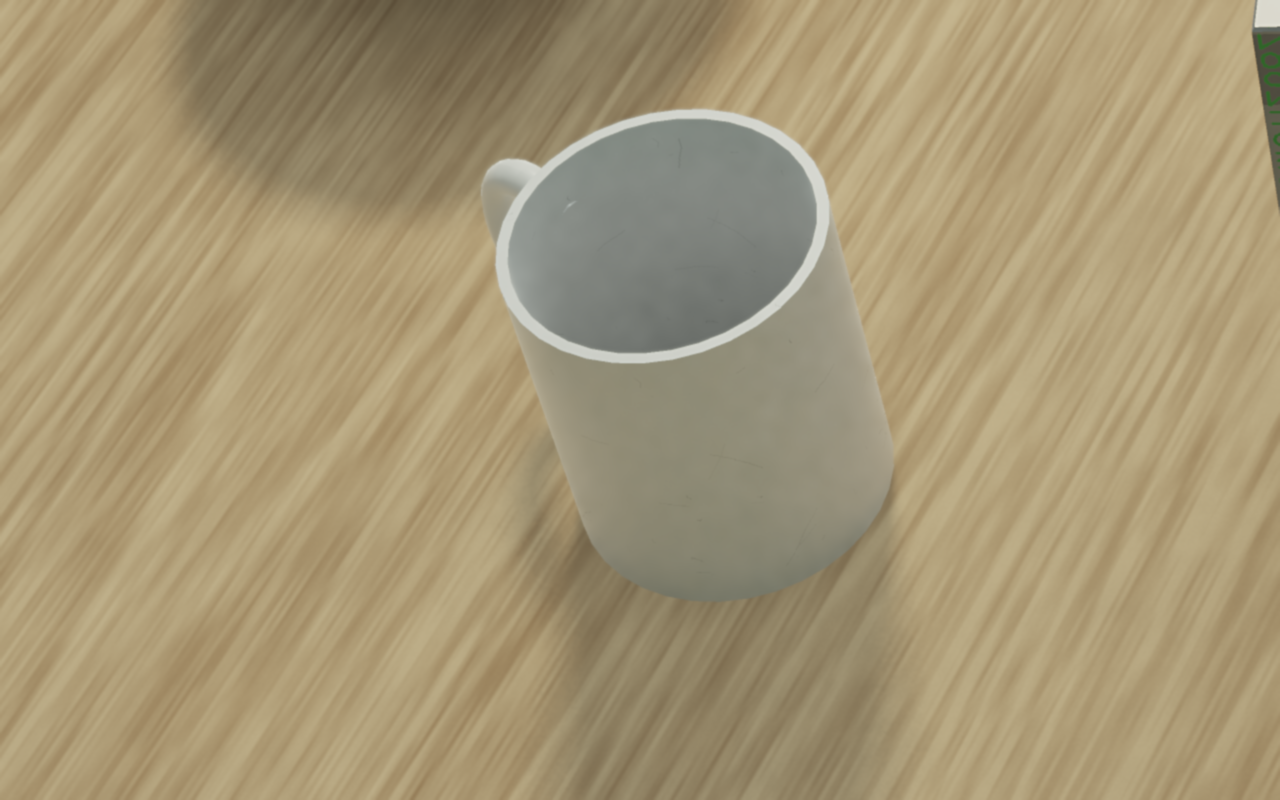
Q: Give me the depth of the mug at pixel 723,416. No need to be exact.
A: 109 cm
Q: From the camera, how far is the spot at 703,355? No need to be exact.
A: 107 cm
Q: Need depth of the spot at 562,372 from the camera. No need to be exact.
A: 109 cm
Q: Is it the spot at 775,388 or the spot at 99,10 that's closer to the camera?
A: The spot at 775,388
Q: Give me the depth of the spot at 569,440. No need to be exact.
A: 112 cm
Q: The spot at 1005,467 — depth? No need to be exact.
A: 115 cm
Q: Is the separation between the spot at 863,113 and the camera under 200 cm?
A: Yep
